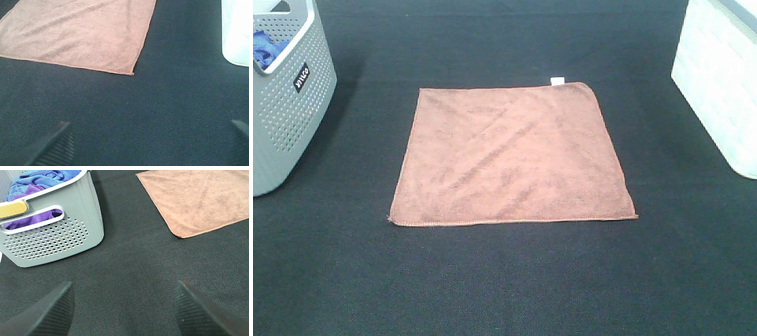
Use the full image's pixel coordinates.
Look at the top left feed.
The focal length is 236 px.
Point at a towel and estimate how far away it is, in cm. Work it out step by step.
Location: (80, 21)
Endpoints: (10, 10), (148, 29)
Apparent size = sqrt((148 - 10)^2 + (29 - 10)^2) = 139 px
Physical size ≈ 33.2 cm
Distance = focal length * physical size / apparent size = 236 * 33.2 / 139 = 56.4 cm
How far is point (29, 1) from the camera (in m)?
0.592
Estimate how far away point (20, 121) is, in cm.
38.8
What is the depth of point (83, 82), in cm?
44.3
